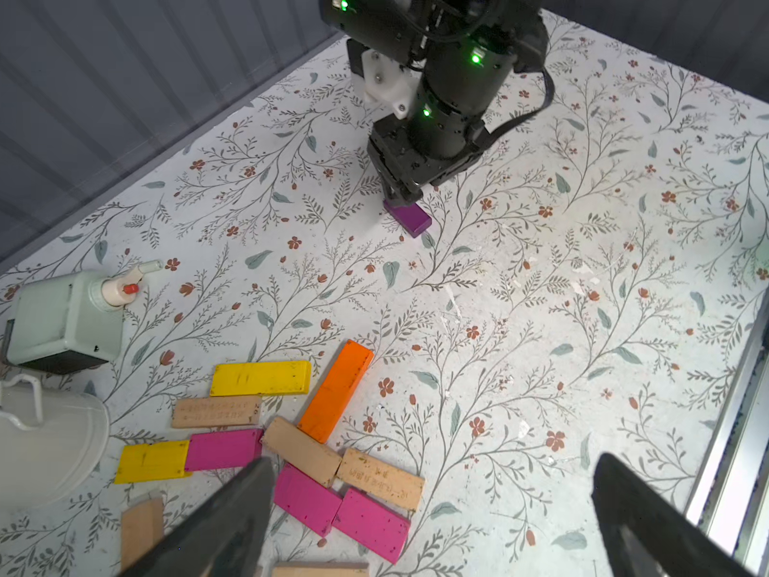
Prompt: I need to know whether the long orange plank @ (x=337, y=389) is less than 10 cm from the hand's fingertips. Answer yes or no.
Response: no

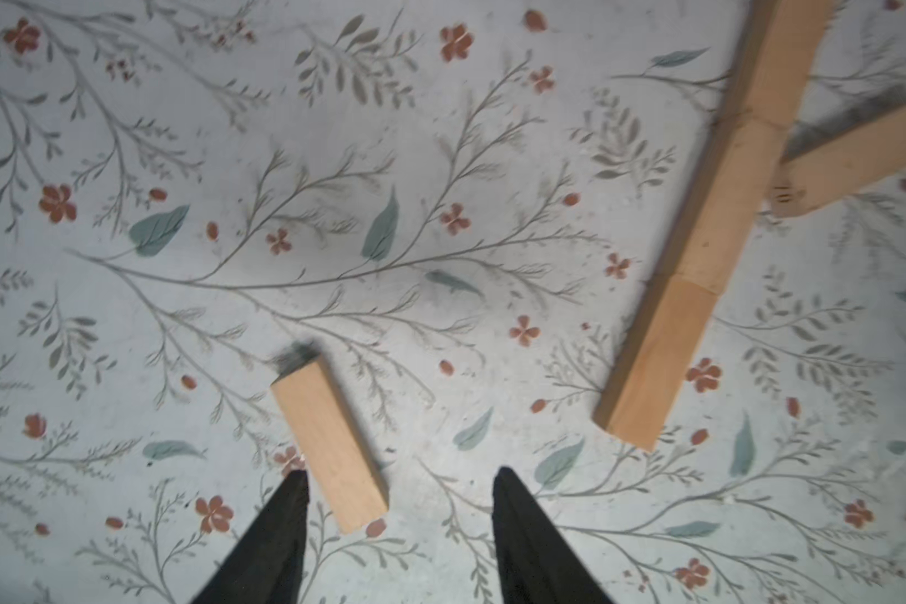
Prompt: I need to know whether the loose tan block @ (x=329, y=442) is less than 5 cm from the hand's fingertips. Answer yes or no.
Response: no

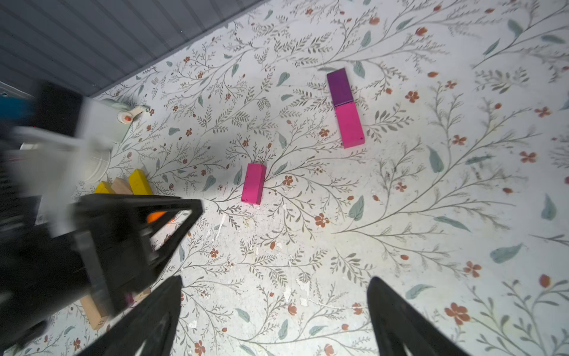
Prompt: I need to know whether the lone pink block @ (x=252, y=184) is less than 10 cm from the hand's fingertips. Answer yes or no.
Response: no

